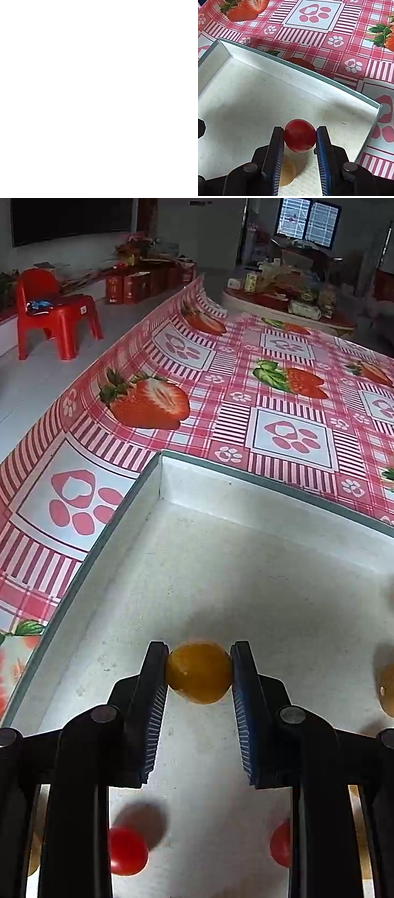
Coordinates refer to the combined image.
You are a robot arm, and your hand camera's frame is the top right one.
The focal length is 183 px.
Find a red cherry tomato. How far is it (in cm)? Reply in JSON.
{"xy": [299, 135], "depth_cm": 11.6}
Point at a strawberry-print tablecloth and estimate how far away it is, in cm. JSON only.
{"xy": [363, 2], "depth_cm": 23.5}
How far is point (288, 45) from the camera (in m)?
0.226
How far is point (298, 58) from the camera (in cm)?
21.0
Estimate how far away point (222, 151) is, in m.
0.170
